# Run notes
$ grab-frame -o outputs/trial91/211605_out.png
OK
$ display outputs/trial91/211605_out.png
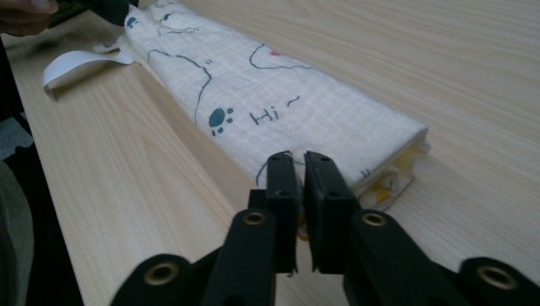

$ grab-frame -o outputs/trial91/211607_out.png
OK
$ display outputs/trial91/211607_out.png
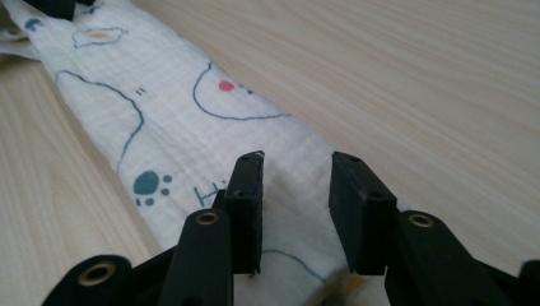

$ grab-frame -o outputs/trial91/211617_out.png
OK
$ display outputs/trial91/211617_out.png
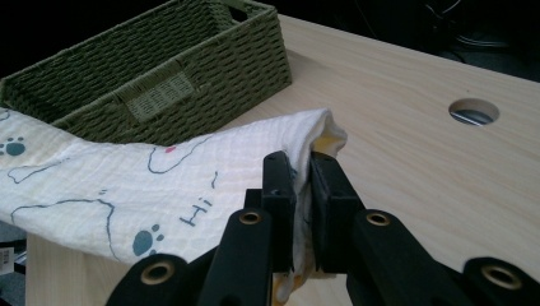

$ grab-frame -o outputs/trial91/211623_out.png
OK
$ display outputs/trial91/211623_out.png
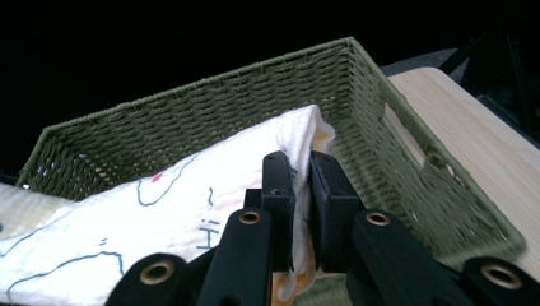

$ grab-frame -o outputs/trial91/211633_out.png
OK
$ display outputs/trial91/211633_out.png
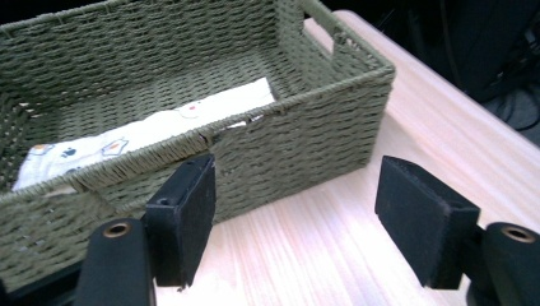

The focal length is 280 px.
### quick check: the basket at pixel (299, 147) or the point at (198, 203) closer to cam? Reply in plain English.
The point at (198, 203) is closer to the camera.

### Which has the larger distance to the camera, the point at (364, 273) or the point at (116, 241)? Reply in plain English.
The point at (364, 273) is more distant.

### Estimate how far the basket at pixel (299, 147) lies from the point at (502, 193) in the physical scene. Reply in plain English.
They're about 209 millimeters apart.

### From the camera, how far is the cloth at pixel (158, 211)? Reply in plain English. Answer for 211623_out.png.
115 millimeters.

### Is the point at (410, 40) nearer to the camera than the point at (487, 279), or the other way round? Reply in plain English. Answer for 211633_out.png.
I'd say the point at (487, 279).

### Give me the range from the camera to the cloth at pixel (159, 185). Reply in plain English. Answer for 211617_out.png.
It's about 132 millimeters away.

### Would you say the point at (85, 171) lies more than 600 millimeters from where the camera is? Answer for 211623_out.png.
No.

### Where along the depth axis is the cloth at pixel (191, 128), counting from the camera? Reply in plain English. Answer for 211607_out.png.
The depth is 125 millimeters.

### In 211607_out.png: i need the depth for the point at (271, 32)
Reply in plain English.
Approximately 194 millimeters.

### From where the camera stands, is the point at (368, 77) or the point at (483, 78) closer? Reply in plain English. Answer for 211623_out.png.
The point at (368, 77), I think.

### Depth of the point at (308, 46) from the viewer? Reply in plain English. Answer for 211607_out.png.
Its depth is about 182 millimeters.

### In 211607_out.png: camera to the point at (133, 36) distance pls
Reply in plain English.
178 millimeters, roughly.

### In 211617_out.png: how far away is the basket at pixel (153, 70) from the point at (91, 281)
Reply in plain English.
Estimated: 242 millimeters.

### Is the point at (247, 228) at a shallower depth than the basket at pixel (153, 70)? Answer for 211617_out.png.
Yes.

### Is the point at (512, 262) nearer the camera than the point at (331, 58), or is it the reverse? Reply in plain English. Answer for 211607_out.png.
I'd say the point at (512, 262).

